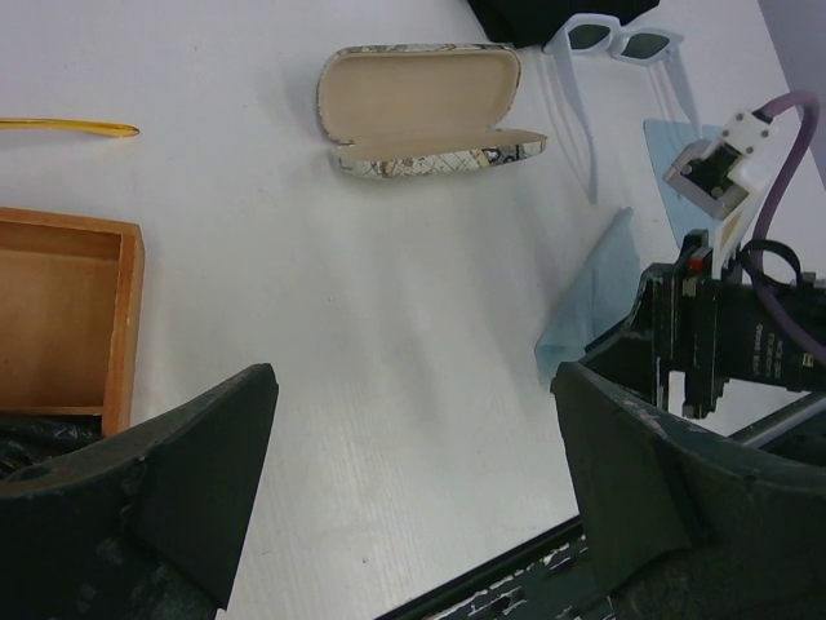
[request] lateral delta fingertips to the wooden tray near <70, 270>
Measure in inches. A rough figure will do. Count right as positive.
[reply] -7
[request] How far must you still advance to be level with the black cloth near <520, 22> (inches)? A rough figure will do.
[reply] 14
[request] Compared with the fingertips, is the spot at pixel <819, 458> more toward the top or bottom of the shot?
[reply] Bottom
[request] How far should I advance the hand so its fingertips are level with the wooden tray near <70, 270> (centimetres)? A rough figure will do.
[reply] 10
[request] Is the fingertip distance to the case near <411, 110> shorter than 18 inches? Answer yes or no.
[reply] Yes
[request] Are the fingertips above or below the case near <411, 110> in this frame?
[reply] Below
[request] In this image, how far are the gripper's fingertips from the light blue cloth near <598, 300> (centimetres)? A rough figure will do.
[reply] 31
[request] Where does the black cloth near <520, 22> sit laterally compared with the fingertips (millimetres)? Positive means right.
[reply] +88
